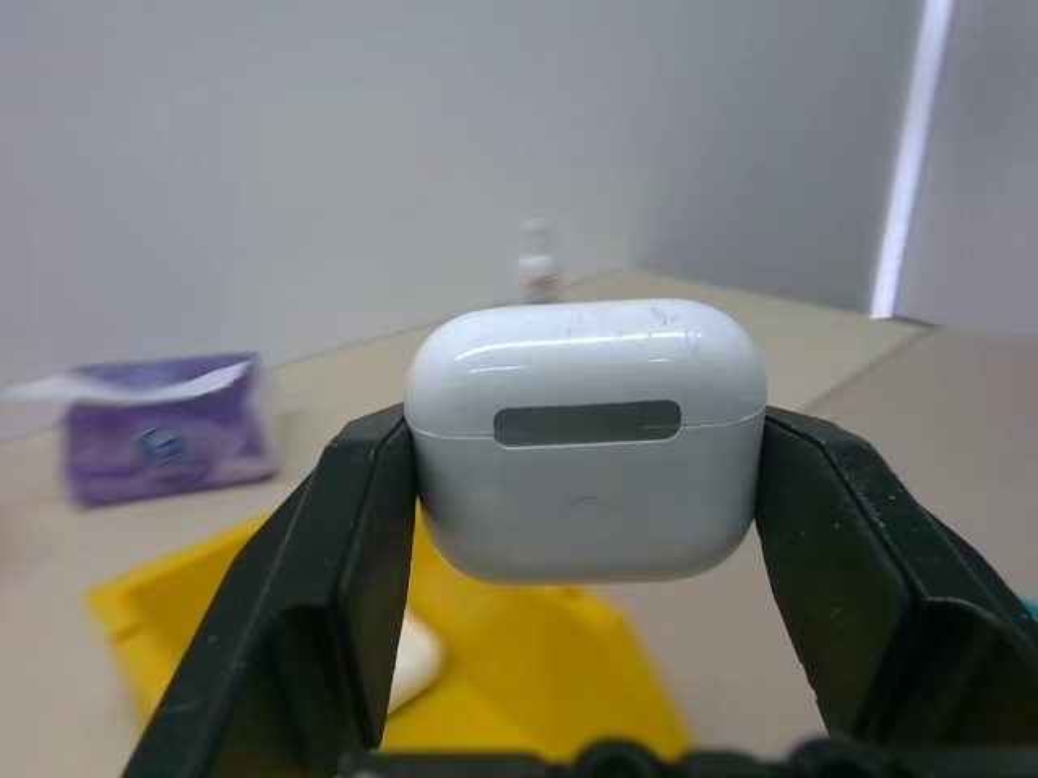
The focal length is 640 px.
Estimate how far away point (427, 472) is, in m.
0.09
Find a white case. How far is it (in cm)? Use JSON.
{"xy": [584, 371], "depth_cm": 8.2}
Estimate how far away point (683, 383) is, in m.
0.08
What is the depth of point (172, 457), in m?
0.39
